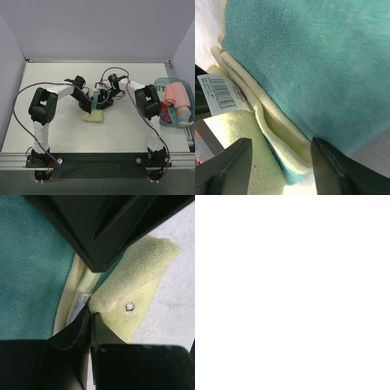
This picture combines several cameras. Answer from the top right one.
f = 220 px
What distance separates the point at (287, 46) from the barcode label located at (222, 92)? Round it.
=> Measured in 3D, the distance from the point at (287, 46) to the barcode label located at (222, 92) is 6 centimetres.
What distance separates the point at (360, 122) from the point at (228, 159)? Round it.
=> Measured in 3D, the distance from the point at (360, 122) to the point at (228, 159) is 7 centimetres.
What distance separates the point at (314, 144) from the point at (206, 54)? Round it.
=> Measured in 3D, the distance from the point at (314, 144) to the point at (206, 54) is 17 centimetres.
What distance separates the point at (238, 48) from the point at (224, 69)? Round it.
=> Measured in 3D, the distance from the point at (238, 48) to the point at (224, 69) is 3 centimetres.
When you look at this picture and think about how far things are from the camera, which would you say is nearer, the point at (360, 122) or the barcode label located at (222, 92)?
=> Comparing the point at (360, 122) with the barcode label located at (222, 92), the nearer to the camera is the point at (360, 122).
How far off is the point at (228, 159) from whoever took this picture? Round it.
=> The point at (228, 159) is at a depth of 10 centimetres.
